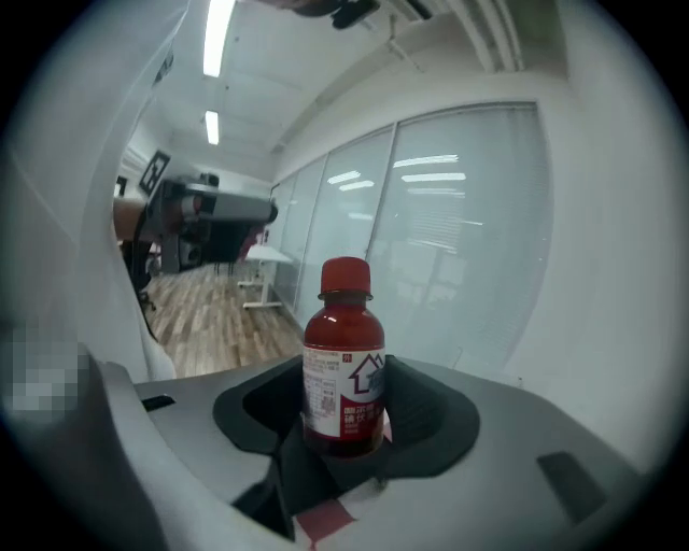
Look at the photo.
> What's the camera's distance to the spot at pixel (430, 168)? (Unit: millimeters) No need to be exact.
896
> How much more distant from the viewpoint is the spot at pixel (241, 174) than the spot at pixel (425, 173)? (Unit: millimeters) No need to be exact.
2056
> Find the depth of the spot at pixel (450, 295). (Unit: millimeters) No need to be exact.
800
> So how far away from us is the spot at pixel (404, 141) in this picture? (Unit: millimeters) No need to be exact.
1030
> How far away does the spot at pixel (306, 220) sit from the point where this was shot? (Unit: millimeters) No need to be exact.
2077
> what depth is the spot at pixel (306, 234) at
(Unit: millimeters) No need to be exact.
2039
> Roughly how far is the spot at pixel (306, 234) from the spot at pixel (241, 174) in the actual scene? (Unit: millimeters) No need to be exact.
2696
